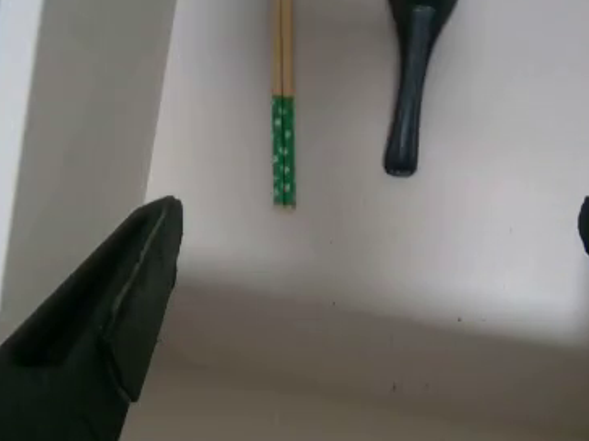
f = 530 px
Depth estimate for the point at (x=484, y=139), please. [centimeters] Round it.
Around 34 centimeters
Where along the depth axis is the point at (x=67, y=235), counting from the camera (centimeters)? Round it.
Around 28 centimeters
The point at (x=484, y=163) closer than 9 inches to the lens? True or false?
False
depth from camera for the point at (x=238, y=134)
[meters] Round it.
Around 0.36 meters
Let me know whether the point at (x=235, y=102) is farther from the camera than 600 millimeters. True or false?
False
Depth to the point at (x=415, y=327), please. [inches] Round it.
Around 14 inches
